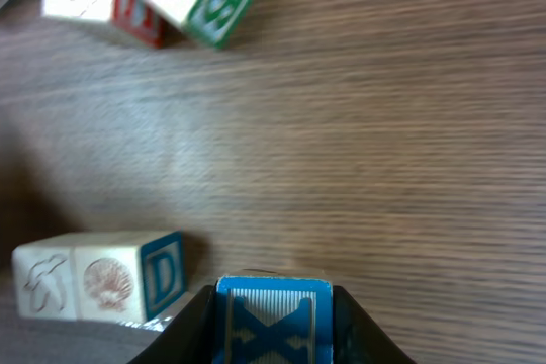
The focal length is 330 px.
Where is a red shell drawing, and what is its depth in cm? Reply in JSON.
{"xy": [108, 278], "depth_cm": 12.2}
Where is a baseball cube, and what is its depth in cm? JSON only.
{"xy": [121, 20], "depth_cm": 11.8}
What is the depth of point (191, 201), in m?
0.14
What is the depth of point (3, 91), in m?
0.17
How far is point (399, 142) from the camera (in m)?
0.12
